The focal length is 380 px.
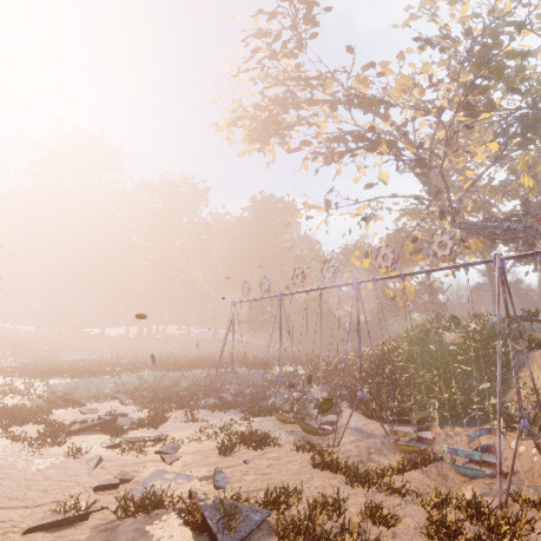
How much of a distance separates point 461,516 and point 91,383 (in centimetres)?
2386

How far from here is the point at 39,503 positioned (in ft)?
32.3

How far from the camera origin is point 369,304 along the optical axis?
58.3m

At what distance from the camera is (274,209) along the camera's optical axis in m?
64.6

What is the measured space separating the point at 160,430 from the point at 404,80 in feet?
81.7

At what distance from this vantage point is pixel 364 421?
18.2 metres

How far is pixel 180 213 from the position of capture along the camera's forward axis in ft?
262

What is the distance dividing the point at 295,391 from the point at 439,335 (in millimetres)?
8860

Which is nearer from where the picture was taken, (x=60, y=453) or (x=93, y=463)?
(x=93, y=463)

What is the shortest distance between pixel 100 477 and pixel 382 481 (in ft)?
26.2

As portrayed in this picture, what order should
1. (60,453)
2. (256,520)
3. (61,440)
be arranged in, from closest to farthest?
(256,520)
(60,453)
(61,440)

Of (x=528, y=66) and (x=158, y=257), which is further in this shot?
(x=158, y=257)

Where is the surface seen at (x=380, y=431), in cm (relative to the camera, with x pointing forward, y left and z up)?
(1664, -474, -684)

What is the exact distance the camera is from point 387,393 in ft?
67.4

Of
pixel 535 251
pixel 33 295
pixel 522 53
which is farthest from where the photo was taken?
pixel 33 295

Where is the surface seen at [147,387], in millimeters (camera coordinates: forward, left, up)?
(28397, 8807, -8286)

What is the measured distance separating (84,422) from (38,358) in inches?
1203

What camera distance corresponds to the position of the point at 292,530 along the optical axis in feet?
26.4

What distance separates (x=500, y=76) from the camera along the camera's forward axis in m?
17.6

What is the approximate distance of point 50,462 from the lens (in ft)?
41.9

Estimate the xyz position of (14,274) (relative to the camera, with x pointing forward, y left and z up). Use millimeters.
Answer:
(67377, 44305, -254)

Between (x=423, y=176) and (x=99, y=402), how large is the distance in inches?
878

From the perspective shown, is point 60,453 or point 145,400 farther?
point 145,400
